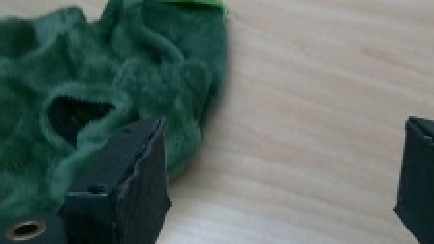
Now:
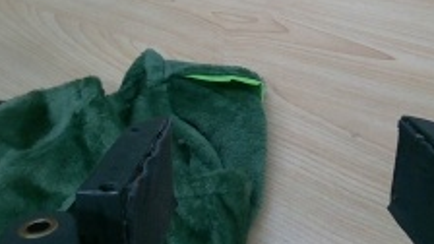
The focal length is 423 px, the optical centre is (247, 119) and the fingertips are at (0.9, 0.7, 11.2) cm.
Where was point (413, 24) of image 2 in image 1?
out of view
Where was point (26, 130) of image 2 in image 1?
[16, 43]
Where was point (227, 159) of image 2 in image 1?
[191, 57]
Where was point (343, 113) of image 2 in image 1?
[295, 31]
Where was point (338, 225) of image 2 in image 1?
[286, 110]
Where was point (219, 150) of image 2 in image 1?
[186, 53]
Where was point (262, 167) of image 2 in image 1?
[222, 67]
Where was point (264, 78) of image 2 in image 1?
[227, 6]
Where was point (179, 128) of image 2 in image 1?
[150, 37]
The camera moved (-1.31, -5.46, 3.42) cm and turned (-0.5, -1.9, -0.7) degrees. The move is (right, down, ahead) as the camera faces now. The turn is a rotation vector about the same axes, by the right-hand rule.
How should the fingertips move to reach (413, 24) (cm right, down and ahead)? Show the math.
Match in image 1: out of view, so can't triangulate
Depth ≈ 27.1 cm
Right of the camera = (x - centre x) * depth / focal length = (413 - 247) * 27.1 / 423 = 10.6 cm
Down from the camera = (y - centre y) * depth / focal length = (24 - 119) * 27.1 / 423 = -6.1 cm
Offset = (right, down, depth) - fingertips = (10.6, -6.1, 27.1) - (0.9, 0.7, 11.2) = (9.7, -6.8, 15.9) cm
Between the fingers? no
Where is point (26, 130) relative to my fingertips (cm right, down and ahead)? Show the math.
Match in image 1: (16, 43)
Lens distortion: small
Without the rotation = (16, 43) rotated by (0.5, 1.9, 0.7) degrees = (34, 38)
Parallax in y = 38 - 130 = -92 px
Pixels from centre = 38 - 119 = -81 px
Depth = (focal length * move down - pixels from centre * move ahead) / parallax = (423 * (-5.46) - (-81) * 3.42) / (-92) = (-2309.58 - (-277.02)) / (-92) = -2032.56 / (-92) = 22.1 cm
Right of the camera = (x - centre x) * depth / focal length = (26 - 247) * 22.1 / 423 = -11.5 cm
Down from the camera = (y - centre y) * depth / focal length = (130 - 119) * 22.1 / 423 = 0.6 cm
Offset = (right, down, depth) - fingertips = (-11.5, 0.6, 22.1) - (0.9, 0.7, 11.2) = (-12.4, -0.1, 10.9) cm
Between the fingers? no
